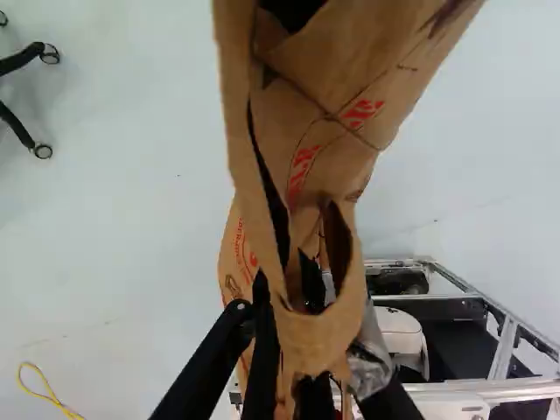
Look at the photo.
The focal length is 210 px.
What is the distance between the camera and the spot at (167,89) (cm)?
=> 80.4 cm from the camera.
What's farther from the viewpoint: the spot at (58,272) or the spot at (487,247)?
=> The spot at (58,272) sits farther back.
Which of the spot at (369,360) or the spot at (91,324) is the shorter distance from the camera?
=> Closer: the spot at (369,360)
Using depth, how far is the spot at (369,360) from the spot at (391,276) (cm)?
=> roughly 70.6 cm
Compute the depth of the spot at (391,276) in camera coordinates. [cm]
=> Approximately 71.1 cm.
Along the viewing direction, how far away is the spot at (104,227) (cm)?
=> 93.8 cm.
